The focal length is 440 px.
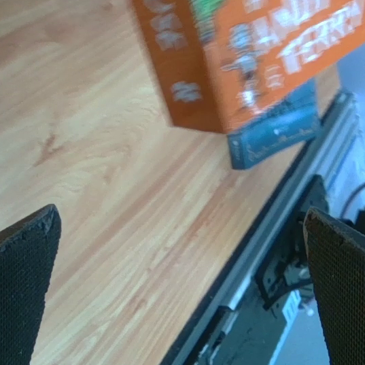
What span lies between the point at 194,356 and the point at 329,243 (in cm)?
31.4

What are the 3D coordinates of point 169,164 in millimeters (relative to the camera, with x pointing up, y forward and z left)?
(15, 364, 11)

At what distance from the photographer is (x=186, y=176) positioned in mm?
382

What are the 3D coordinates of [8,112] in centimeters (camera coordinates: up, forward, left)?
(4.0, 24.9, 9.9)

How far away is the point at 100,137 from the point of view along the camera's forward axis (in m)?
0.305

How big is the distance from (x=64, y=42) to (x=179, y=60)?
0.171 m

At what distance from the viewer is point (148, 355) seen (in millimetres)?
355

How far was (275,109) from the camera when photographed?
465 millimetres

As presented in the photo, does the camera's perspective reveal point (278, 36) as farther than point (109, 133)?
No

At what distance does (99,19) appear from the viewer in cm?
29.9

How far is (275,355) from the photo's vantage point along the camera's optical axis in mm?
532

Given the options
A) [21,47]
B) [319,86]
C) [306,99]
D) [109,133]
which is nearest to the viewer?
[21,47]

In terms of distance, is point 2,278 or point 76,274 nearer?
point 2,278

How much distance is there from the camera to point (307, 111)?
0.505 meters

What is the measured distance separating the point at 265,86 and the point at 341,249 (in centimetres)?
5.7

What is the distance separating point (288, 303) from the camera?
54.5 centimetres

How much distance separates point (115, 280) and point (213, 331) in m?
0.148
